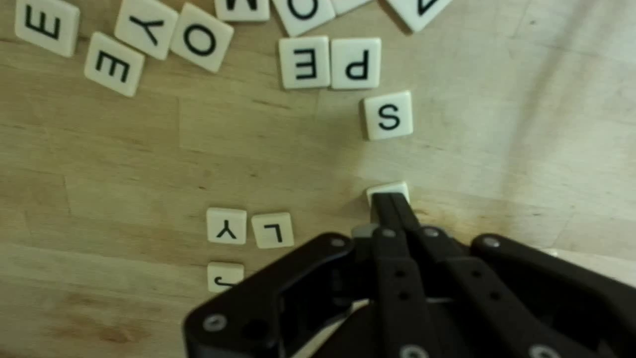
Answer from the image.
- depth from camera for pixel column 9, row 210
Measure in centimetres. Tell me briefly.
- From where the picture was taken, pixel column 9, row 210 is about 17.6 cm away.
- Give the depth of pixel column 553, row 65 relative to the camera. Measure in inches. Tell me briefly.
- Seen from the camera, pixel column 553, row 65 lies at a depth of 5.7 in.
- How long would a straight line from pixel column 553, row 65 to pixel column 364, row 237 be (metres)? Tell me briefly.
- Pixel column 553, row 65 and pixel column 364, row 237 are 0.101 m apart.
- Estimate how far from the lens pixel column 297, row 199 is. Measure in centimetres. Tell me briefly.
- The camera is separated from pixel column 297, row 199 by 17.5 cm.
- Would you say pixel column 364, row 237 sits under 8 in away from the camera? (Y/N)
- Y.
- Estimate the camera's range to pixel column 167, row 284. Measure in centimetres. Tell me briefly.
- In camera coordinates, pixel column 167, row 284 has a depth of 20.1 cm.
